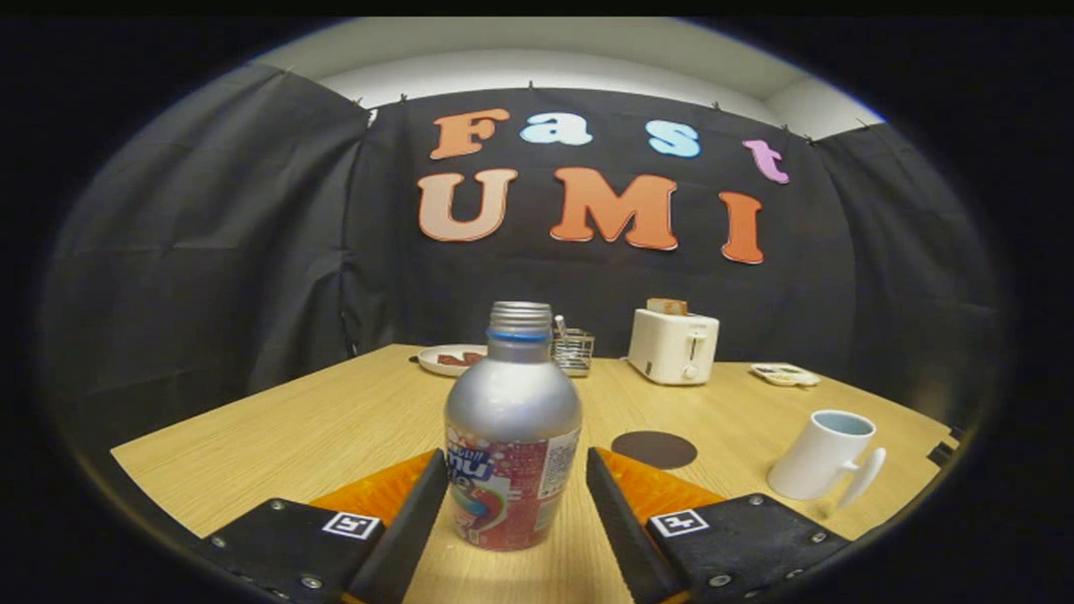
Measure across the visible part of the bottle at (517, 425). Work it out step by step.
Actual size: about 6.6 cm
Edges: (446, 425), (580, 425)
Size in pixels = 580 - 446 = 134 px
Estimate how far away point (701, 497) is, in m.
0.092
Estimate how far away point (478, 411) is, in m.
0.147
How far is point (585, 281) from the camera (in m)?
0.905
